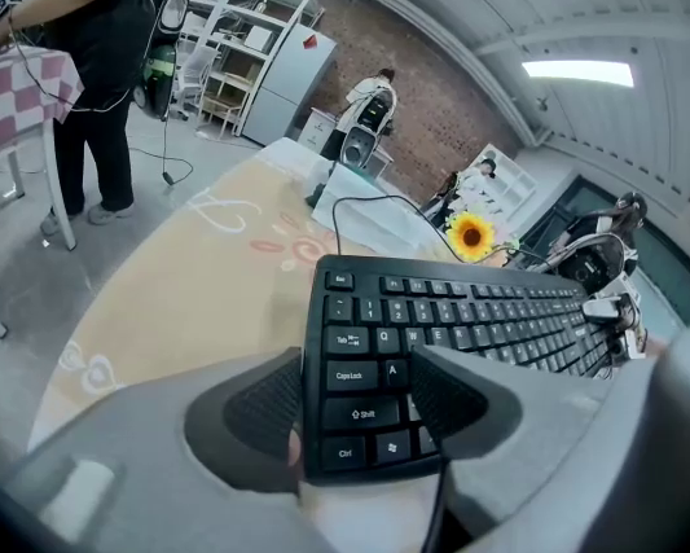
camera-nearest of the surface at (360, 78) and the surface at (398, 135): surface at (360, 78)
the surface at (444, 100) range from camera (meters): 1.99
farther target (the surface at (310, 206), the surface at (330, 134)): surface at (330, 134)
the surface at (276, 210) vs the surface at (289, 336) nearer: surface at (289, 336)
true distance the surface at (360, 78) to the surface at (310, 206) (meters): 3.05
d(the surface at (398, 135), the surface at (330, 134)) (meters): 1.14
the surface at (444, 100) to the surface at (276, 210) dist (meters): 3.42
